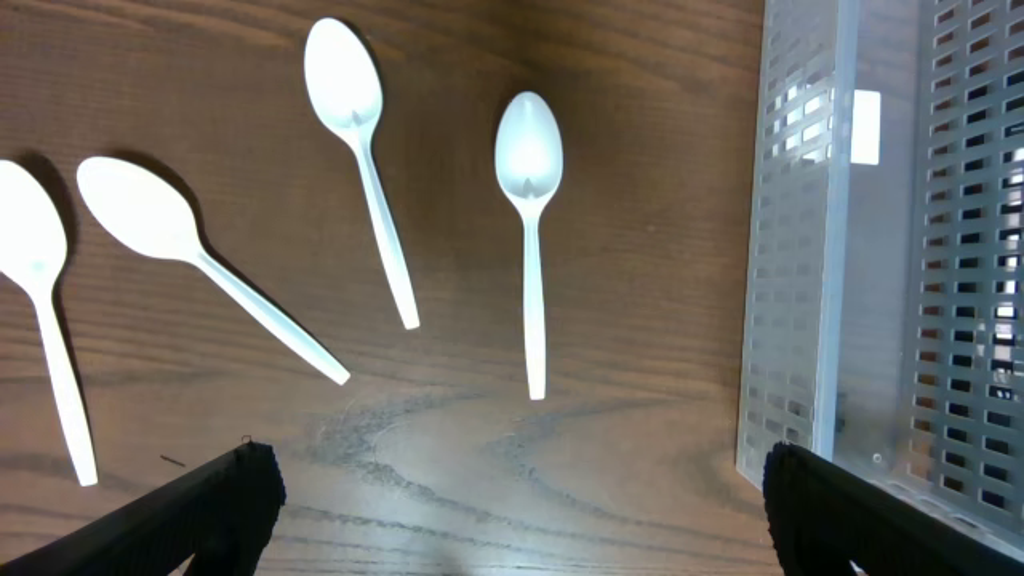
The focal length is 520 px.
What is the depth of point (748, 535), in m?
0.310
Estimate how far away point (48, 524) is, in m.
0.270
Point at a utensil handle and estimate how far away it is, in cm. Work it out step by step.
Location: (290, 333)
Edges: (198, 257), (346, 380)
Span in pixels = sqrt((346 - 198)^2 + (380 - 257)^2) = 192 px
True span: about 10.2 cm
Depth = focal length * true span / span in pixels = 520 * 10.2 / 192 = 27.6 cm
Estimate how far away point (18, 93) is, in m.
0.270
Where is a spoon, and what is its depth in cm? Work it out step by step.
Location: (528, 146)
Edges: (528, 92), (528, 386)
Span in pixels = 386 - 92 = 294 px
True span: about 16.4 cm
Depth = focal length * true span / span in pixels = 520 * 16.4 / 294 = 29.0 cm
